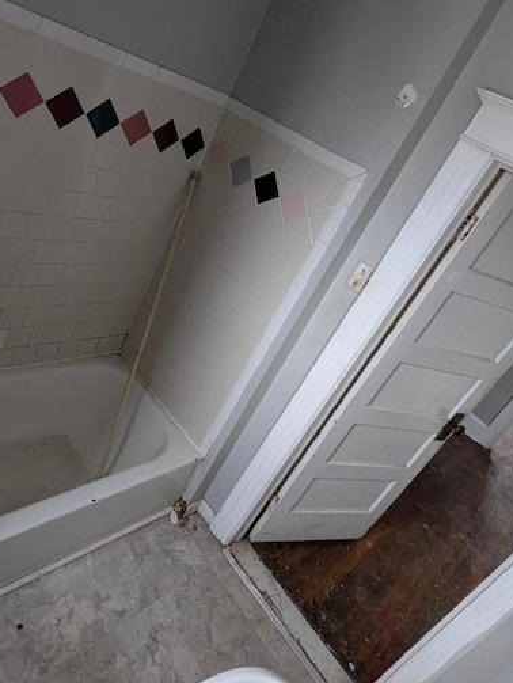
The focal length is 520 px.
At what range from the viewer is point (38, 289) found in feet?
6.12

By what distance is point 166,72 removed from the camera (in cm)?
161

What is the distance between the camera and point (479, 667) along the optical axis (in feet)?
4.51

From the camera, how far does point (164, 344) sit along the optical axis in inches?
89.0

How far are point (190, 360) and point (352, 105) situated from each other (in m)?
1.16

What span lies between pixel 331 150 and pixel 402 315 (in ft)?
1.92

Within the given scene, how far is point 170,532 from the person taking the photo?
2.21 metres

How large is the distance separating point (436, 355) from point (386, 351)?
261 millimetres

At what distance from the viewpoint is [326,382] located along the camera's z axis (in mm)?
1835

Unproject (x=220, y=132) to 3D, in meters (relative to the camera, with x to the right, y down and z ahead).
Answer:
(-0.14, -0.81, 1.92)

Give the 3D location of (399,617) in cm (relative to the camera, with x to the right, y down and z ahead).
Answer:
(60, 115, 242)

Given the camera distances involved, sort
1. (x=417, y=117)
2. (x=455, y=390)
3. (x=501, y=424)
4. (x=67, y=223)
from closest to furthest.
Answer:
(x=417, y=117)
(x=67, y=223)
(x=455, y=390)
(x=501, y=424)

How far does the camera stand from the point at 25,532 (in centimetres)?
163

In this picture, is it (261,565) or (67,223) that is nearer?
(67,223)

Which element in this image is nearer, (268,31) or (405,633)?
(268,31)

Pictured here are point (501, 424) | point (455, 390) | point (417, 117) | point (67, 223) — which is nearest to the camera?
point (417, 117)

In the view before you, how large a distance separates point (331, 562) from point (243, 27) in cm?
227

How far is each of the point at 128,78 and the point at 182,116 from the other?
0.29 meters

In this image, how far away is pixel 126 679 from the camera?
1.72m

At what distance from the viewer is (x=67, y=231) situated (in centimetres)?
178

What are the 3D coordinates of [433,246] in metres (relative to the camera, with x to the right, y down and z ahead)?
(0.52, -0.29, 1.57)

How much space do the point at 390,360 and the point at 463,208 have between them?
550mm

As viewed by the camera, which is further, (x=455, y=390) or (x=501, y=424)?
(x=501, y=424)
